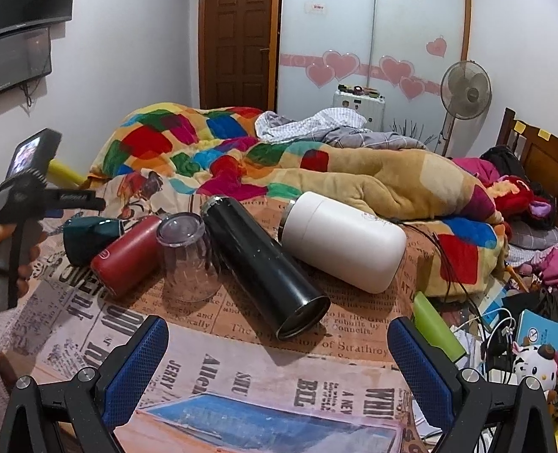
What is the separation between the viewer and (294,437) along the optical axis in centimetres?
16.8

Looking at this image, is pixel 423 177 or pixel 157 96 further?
pixel 157 96

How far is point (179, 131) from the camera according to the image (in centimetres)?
81.9

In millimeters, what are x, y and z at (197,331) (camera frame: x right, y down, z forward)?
(-86, 109, 250)

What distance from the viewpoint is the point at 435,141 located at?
5.606ft

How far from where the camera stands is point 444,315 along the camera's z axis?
1.479 feet

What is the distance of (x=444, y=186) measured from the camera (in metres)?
0.54

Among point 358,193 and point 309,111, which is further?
point 309,111

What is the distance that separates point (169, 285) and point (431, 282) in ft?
1.57

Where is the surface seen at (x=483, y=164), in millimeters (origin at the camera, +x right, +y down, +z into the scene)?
(1000, -328, 970)

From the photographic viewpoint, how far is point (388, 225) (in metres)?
0.26

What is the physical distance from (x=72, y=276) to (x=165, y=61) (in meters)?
2.38

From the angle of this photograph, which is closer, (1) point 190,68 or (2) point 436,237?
(2) point 436,237

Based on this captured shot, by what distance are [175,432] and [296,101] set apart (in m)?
2.15

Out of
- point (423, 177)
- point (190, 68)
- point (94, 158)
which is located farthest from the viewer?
point (190, 68)

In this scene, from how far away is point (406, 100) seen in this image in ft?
5.65

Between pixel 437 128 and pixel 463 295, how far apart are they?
1.87 metres

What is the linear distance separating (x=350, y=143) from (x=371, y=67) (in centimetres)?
142.9

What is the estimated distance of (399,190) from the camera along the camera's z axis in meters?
0.59

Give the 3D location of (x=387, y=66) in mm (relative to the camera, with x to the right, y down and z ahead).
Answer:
(829, -1247, 1611)

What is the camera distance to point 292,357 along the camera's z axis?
23.1cm

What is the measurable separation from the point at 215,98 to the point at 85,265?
273.9 cm

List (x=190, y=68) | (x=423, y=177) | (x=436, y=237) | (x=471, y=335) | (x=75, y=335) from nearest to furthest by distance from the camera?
(x=75, y=335) < (x=471, y=335) < (x=436, y=237) < (x=423, y=177) < (x=190, y=68)
